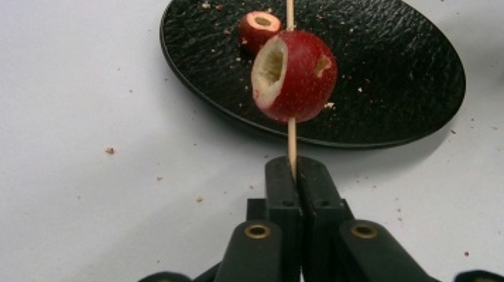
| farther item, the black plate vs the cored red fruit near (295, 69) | The black plate. |
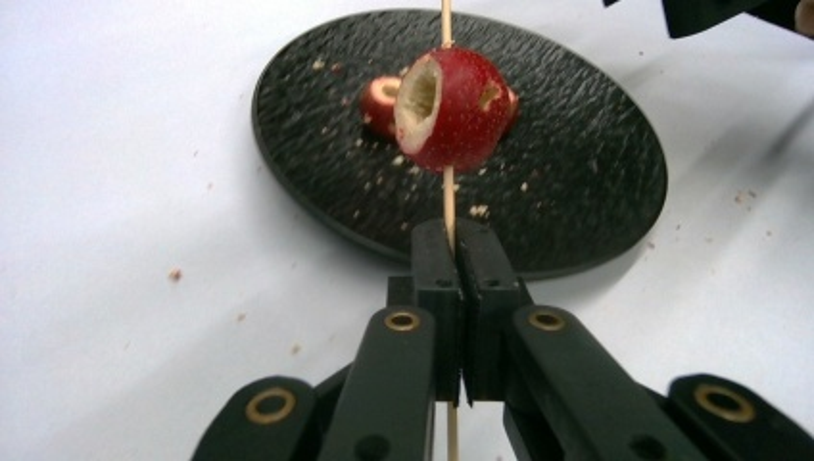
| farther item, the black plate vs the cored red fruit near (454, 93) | The black plate. |
